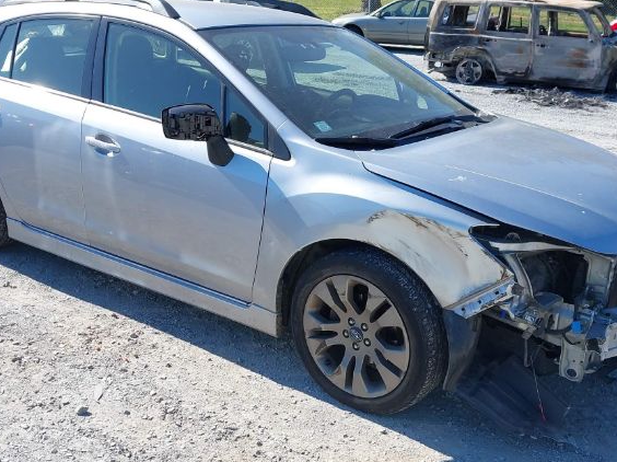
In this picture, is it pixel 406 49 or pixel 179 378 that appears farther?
pixel 406 49

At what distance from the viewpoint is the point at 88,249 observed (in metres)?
4.50

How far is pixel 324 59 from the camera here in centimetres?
453

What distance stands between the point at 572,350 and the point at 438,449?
716 millimetres

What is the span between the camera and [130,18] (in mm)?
4320

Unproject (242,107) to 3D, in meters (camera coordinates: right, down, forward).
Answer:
(-0.33, -0.61, 3.80)

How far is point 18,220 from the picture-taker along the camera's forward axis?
4.89m

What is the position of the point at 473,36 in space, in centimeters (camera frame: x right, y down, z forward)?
(314, -370, 1450)

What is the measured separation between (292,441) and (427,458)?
58 cm

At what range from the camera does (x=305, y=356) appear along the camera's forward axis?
145 inches

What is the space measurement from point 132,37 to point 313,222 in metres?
1.69

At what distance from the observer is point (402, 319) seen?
329 cm

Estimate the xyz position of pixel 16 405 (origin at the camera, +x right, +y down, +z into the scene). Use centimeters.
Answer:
(-136, 81, 359)

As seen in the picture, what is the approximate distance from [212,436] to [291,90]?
1773mm

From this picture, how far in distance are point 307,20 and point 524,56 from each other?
10.2 m

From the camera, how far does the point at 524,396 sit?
132 inches

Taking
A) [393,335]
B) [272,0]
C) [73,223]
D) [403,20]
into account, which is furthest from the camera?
[403,20]

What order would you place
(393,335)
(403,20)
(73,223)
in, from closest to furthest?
(393,335) → (73,223) → (403,20)

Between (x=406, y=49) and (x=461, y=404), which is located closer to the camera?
(x=461, y=404)

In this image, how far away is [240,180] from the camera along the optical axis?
3.70 metres

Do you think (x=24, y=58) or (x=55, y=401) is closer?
(x=55, y=401)

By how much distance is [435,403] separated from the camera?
371cm

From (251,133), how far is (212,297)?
87 cm
